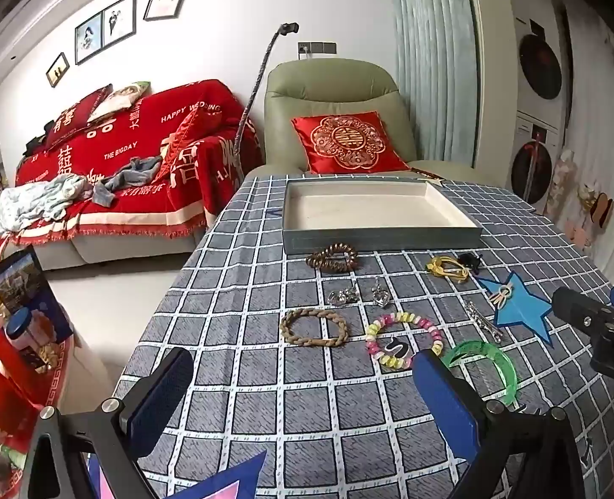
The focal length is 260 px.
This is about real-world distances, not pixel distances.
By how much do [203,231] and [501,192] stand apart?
1098 mm

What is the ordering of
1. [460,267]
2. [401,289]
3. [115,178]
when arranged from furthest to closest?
[115,178] > [460,267] > [401,289]

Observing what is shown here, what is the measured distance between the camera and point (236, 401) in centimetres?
17.2

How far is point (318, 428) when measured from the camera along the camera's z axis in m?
0.151

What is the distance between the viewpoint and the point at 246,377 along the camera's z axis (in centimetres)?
19.1

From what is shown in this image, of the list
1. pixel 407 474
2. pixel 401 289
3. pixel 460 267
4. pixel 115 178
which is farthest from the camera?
pixel 115 178

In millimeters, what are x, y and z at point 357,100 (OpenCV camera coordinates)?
(261, -783, 1193)

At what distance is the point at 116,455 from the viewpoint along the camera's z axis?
0.036 meters

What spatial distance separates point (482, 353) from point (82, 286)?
5.983ft

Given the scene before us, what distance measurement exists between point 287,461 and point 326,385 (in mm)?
68

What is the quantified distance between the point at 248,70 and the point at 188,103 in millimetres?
476

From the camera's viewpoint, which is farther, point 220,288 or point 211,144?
point 211,144

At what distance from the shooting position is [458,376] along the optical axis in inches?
6.85

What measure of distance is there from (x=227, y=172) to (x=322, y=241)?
0.767 metres

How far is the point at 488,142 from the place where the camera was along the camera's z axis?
0.995 meters

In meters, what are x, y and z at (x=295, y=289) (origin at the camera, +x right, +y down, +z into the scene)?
(-0.013, 0.043, 0.281)

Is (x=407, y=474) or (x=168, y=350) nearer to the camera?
(x=407, y=474)

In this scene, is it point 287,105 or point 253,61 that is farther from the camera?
point 253,61

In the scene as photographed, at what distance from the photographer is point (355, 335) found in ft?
0.729

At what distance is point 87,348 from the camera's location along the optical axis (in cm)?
54.5

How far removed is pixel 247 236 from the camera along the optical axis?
38.7 centimetres

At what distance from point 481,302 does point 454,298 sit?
36 mm

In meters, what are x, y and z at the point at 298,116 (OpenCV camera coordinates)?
(-0.037, -0.641, 1.149)
